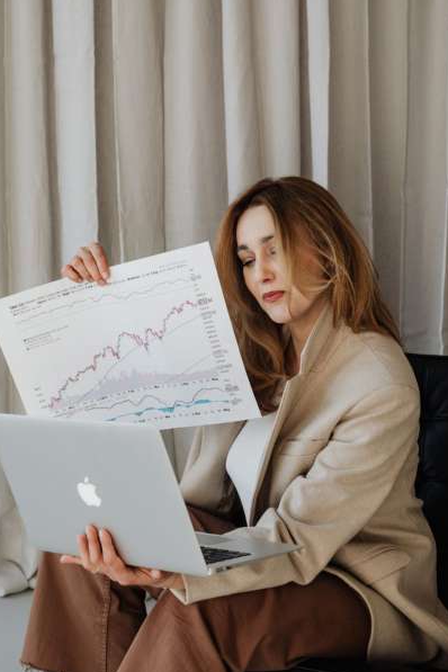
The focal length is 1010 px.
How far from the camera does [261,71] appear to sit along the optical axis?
2.24 m

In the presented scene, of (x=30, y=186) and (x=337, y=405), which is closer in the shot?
(x=337, y=405)

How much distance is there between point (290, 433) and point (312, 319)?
23 centimetres

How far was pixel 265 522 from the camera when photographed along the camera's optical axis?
5.10 ft

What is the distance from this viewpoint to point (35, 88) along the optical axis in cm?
237

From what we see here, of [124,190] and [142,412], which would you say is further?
[124,190]

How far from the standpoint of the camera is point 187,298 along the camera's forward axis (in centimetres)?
166

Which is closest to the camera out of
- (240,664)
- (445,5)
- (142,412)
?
(240,664)

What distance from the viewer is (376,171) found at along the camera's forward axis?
225 cm

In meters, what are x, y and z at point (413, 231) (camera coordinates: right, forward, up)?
(0.42, 2.25, 0.23)

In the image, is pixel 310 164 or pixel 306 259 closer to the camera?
pixel 306 259

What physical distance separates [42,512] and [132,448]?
0.28 meters

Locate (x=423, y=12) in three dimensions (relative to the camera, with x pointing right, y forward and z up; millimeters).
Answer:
(440, 2209, 711)

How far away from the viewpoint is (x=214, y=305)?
5.38 ft

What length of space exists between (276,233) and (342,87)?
0.60m

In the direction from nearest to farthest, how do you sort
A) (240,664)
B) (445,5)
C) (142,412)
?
(240,664), (142,412), (445,5)

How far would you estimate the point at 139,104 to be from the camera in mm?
2290

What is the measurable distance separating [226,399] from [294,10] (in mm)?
957

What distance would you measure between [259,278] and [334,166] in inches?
21.9

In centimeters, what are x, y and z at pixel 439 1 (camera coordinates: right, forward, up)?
(47, 219, 73)

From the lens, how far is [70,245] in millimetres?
2404

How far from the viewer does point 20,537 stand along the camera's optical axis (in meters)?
2.54

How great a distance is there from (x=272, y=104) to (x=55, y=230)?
2.10 feet
